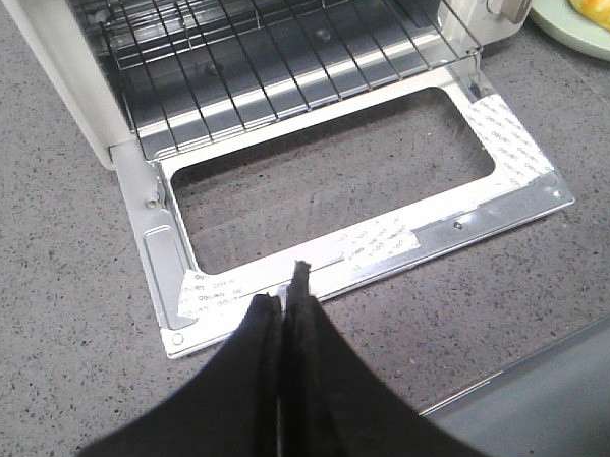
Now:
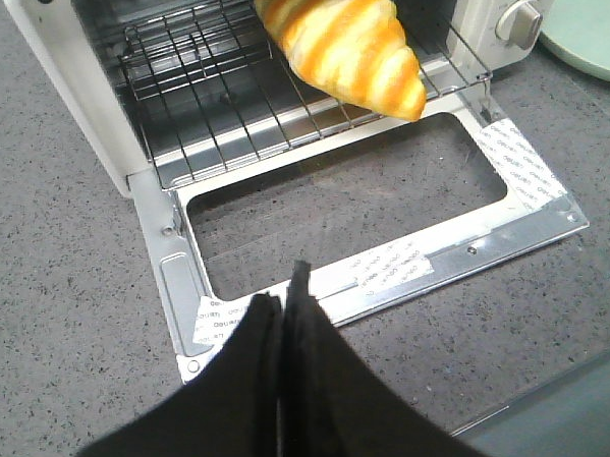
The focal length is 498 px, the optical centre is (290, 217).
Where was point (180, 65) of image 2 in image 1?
[165, 34]
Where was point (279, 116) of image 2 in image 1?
[267, 88]
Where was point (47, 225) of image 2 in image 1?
[27, 197]
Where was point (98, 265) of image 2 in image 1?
[80, 238]
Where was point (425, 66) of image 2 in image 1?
[415, 39]
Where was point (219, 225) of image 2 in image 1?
[204, 199]
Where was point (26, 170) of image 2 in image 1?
[6, 141]
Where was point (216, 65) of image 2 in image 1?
[202, 35]
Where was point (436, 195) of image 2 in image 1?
[423, 171]
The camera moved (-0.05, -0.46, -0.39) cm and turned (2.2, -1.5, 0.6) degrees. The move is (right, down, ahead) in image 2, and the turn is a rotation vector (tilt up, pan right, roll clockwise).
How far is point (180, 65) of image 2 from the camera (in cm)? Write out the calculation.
Match in image 1: (165, 34)
Lens distortion: small
Corrected for the turn = (165, 34) rotated by (-2.2, 1.5, -0.6) degrees = (179, 58)
Parallax in y = 58 - 65 = -7 px, too small to triangulate
Estimated depth: about 44.6 cm
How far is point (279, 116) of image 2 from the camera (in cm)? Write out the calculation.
Match in image 1: (267, 88)
Lens distortion: small
Corrected for the turn = (267, 88) rotated by (-2.2, 1.5, -0.6) degrees = (279, 108)
Parallax in y = 108 - 116 = -8 px, too small to triangulate
Estimated depth: about 39.6 cm
